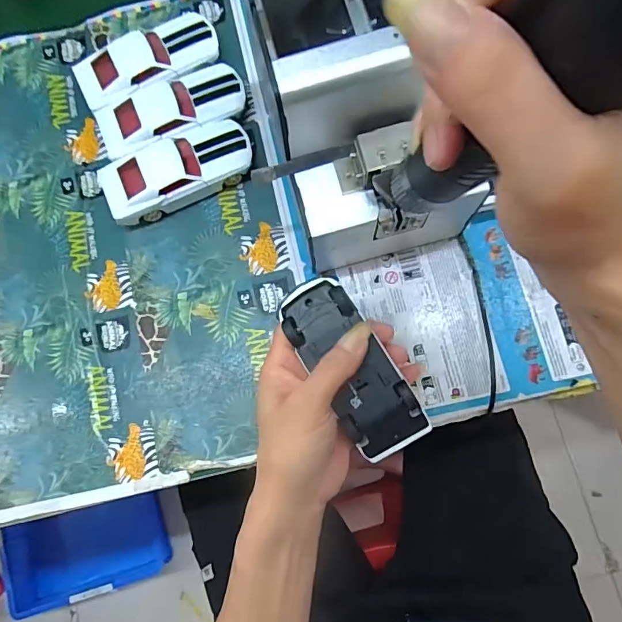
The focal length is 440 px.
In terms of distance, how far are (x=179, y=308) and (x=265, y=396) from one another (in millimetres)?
131

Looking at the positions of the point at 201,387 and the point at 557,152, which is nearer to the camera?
the point at 557,152

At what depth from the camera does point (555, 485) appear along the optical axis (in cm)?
107.6

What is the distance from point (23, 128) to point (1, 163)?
0.039 metres

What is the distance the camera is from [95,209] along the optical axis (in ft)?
1.288

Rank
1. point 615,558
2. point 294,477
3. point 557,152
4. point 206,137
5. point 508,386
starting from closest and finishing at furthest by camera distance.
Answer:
point 557,152 < point 294,477 < point 508,386 < point 206,137 < point 615,558

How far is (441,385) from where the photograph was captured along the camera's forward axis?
0.346 m

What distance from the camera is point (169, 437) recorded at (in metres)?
0.346

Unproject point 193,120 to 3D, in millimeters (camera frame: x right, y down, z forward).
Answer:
(-102, -162, 380)

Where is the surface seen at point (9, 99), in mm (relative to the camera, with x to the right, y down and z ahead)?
(-294, -205, 422)

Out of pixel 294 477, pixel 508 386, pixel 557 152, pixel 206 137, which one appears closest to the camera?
pixel 557 152

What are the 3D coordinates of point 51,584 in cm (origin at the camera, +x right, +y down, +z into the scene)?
(-63.0, 66.4, 98.9)

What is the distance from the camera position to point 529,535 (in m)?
0.464

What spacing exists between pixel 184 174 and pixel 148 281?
0.316 ft

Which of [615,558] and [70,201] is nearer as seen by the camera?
[70,201]

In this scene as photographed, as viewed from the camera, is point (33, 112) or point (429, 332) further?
point (33, 112)

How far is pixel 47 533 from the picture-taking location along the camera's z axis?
1006 mm

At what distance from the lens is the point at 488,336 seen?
0.351m

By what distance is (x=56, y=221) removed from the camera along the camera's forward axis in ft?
1.285

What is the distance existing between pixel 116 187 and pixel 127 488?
24.9cm

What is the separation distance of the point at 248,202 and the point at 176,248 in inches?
2.98

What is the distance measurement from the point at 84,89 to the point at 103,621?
3.804 feet

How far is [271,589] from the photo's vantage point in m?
0.278
